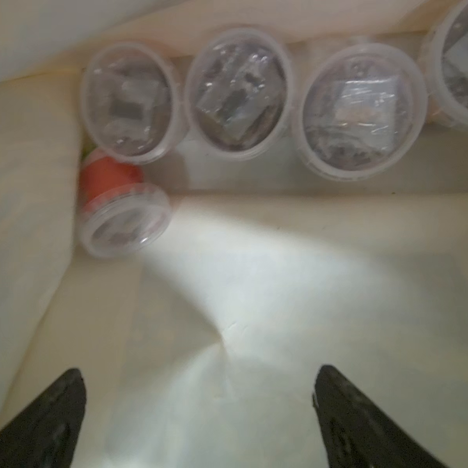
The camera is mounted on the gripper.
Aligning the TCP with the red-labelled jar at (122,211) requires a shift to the left.
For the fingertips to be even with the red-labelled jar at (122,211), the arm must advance 10.7cm.
